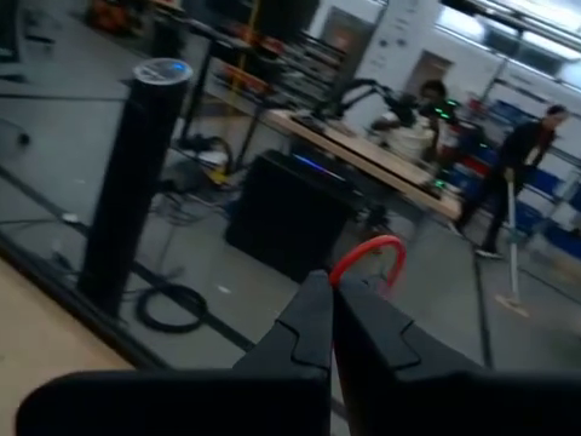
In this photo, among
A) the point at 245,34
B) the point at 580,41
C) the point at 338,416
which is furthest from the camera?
the point at 580,41

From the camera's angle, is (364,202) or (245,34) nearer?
(364,202)

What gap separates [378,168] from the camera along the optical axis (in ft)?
7.336

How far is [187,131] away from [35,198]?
1.257 meters

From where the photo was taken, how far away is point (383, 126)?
302.5cm

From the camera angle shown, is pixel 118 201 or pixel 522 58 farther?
pixel 522 58

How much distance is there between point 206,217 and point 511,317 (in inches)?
98.28

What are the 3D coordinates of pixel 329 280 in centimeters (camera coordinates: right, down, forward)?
(1.0, 1.5, 9.8)

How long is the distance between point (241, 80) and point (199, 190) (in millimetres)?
835

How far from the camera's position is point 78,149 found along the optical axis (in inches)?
103.43

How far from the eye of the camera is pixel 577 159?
4405mm

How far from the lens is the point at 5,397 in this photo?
386 mm

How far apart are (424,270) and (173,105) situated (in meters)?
2.673

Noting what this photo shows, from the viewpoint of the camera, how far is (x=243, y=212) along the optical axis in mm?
2223

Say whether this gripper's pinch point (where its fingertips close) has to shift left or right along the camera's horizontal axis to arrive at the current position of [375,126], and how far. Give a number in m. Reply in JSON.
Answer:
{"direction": "right", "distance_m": 0.649}

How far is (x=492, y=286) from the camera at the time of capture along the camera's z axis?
353.3 cm

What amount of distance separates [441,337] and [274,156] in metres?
1.492

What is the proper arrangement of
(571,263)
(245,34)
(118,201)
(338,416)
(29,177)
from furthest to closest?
(571,263)
(245,34)
(29,177)
(338,416)
(118,201)

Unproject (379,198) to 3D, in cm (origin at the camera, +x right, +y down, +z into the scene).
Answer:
(56.2, -12.6, 248.1)

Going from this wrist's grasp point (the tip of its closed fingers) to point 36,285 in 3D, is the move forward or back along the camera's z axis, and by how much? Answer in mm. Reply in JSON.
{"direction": "forward", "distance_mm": 406}

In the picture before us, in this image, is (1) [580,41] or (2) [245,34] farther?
(1) [580,41]

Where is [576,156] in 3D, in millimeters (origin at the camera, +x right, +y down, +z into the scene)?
(3257, -696, 4403)

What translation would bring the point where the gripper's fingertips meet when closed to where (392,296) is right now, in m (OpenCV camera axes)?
(0.666, 0.497, 2.484)

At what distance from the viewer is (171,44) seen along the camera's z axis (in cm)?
488.1

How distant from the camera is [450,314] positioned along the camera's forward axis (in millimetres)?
2712

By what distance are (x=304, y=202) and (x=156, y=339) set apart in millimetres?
996

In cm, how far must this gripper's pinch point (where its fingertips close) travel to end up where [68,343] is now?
46.9
